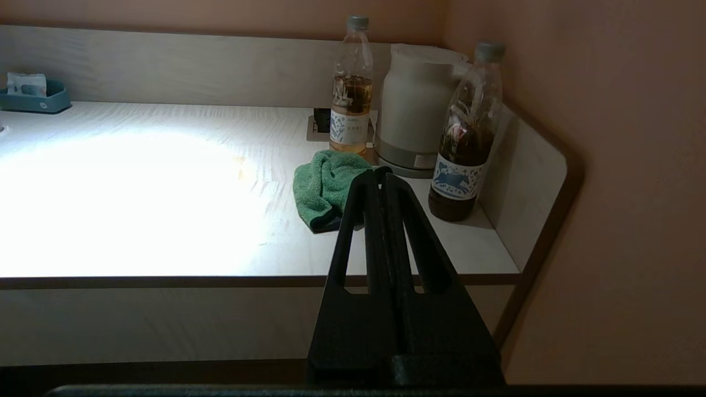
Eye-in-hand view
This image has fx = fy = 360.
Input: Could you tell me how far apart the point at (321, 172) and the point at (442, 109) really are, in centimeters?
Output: ~20.2 centimeters.
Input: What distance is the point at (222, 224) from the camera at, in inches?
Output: ~18.5 inches.
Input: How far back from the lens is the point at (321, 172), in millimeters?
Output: ~498 millimeters.
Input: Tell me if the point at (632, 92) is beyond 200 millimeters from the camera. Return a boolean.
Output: True
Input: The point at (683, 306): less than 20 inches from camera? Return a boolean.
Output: True
